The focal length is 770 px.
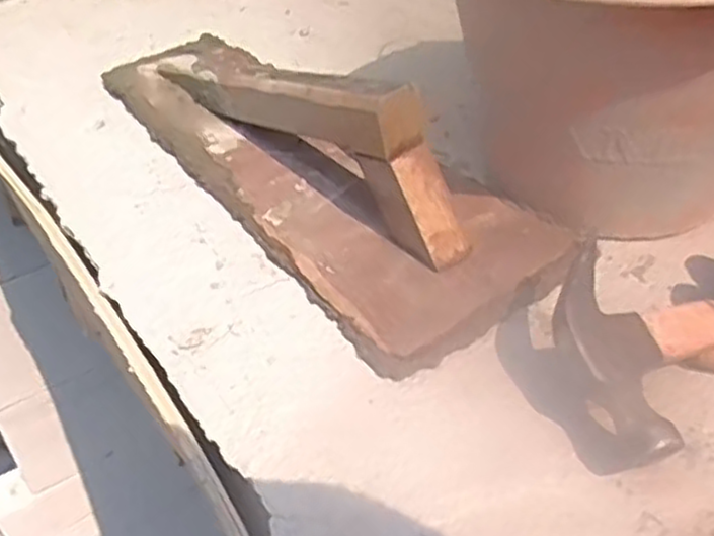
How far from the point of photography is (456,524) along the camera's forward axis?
0.331 m

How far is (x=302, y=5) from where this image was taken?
2.489 ft

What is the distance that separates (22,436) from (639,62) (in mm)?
1059

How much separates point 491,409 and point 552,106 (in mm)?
170

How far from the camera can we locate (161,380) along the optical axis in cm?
40.6

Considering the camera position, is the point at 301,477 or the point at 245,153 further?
the point at 245,153

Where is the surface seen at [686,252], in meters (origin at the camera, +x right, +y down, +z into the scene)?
(0.198, -0.009, 0.463)

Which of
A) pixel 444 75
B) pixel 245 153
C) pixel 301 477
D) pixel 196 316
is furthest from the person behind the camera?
pixel 444 75

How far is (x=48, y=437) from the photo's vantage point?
1.168m

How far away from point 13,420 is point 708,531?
1.025 metres

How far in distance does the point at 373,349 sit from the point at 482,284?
0.078 m

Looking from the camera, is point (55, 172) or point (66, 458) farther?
point (66, 458)

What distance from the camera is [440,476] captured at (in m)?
0.347

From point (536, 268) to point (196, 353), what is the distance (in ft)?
0.645

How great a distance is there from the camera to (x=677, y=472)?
35.0cm

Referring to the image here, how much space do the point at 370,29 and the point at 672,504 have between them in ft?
1.669

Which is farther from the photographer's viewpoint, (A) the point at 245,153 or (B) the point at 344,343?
(A) the point at 245,153

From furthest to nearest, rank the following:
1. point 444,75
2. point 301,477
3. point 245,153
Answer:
point 444,75 > point 245,153 > point 301,477

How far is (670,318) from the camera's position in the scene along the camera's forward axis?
1.172ft

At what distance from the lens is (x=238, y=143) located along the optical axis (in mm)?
543

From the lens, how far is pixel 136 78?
62.8cm

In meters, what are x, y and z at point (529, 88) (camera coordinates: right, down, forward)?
(0.096, -0.100, 0.426)

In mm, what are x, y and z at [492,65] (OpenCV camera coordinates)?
(77, -116, 437)
